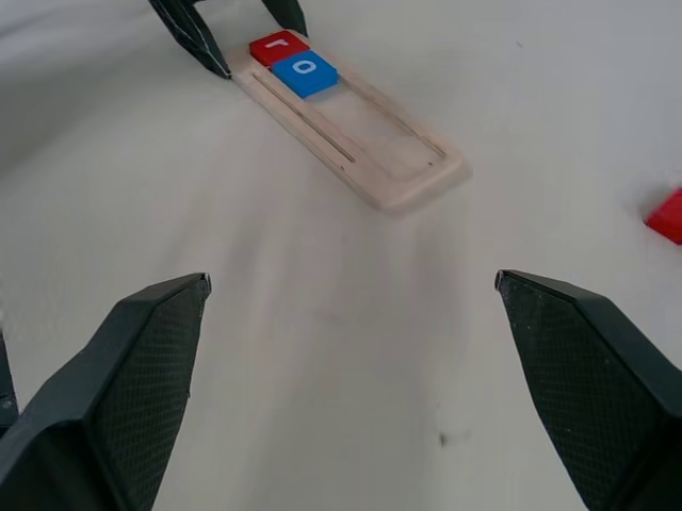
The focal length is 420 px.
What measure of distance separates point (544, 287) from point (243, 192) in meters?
0.169

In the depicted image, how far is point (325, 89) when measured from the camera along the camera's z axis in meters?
0.268

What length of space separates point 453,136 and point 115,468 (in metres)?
0.226

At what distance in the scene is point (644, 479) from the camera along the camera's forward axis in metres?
0.059

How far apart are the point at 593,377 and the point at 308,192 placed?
0.169m

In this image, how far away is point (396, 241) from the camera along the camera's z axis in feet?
0.653

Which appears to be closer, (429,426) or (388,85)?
(429,426)

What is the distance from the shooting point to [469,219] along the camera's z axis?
0.668 ft

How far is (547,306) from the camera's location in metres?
0.082

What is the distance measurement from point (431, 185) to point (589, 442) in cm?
16.2

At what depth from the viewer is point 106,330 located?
6.8cm

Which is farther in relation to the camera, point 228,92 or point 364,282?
point 228,92

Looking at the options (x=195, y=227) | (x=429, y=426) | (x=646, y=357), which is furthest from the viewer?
(x=195, y=227)

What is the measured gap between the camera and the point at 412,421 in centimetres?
15.0

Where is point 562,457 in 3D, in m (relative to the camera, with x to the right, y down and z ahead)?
(0.042, 0.037, 0.076)

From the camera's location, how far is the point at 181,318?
0.278ft

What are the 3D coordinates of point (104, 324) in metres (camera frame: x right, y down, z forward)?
(-0.038, 0.011, 0.069)

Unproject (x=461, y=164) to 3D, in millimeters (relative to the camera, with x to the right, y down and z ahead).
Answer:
(68, -49, 225)

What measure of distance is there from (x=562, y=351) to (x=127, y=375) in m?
0.074

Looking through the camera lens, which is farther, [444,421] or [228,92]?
[228,92]

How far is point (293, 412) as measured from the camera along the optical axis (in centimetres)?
15.3

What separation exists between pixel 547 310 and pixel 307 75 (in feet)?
0.765

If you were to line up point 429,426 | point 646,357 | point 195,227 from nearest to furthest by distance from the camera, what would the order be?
1. point 646,357
2. point 429,426
3. point 195,227
